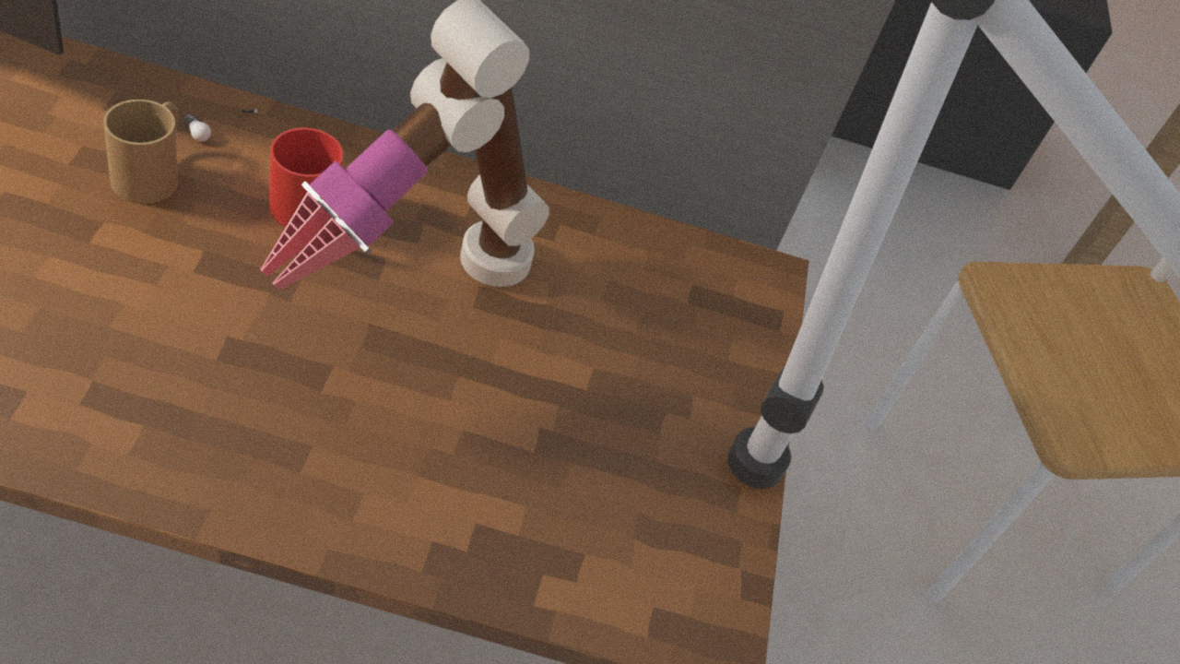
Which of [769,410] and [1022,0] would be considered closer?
[1022,0]

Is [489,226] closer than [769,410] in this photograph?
No

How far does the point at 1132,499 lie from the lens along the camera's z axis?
2.472 m

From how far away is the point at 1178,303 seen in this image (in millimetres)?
2171

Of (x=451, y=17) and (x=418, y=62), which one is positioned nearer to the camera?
(x=451, y=17)

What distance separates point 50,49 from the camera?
1478 mm

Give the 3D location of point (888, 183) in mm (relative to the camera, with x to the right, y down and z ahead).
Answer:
(265, -132, 1082)

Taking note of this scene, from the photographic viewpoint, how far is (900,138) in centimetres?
104.8

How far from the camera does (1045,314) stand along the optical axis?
2.076 metres

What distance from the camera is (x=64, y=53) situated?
1632mm

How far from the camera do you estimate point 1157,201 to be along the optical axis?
97.4 centimetres

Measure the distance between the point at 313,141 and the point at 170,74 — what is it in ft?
0.937

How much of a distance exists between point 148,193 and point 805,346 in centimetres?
81.4

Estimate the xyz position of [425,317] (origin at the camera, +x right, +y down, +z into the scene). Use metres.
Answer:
(-0.199, -0.017, 1.473)

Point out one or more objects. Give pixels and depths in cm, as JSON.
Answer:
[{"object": "mug", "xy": [142, 161], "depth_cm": 144.2}]

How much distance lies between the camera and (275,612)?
6.331ft

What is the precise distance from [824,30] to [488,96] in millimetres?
688

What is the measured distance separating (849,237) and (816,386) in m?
0.215
